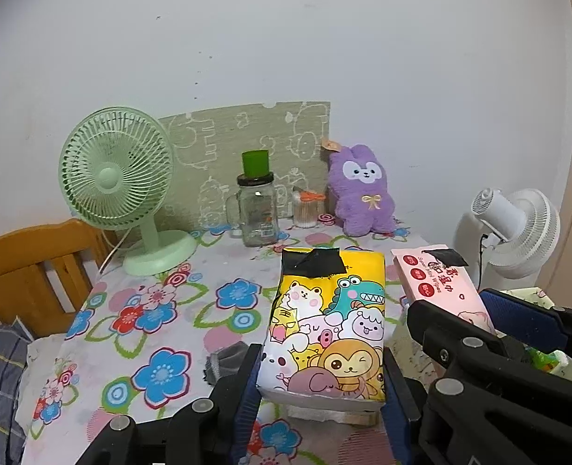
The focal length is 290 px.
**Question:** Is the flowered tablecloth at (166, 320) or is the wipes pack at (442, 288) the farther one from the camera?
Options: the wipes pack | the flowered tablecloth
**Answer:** the flowered tablecloth

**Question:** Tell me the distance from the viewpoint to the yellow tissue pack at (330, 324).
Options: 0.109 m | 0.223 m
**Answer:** 0.109 m

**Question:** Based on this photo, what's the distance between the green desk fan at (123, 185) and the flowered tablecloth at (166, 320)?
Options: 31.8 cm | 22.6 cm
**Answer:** 22.6 cm

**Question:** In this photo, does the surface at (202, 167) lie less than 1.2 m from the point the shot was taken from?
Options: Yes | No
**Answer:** Yes

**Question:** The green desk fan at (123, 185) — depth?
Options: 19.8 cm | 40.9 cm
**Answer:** 40.9 cm

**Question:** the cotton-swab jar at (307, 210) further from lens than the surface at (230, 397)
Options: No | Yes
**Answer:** Yes

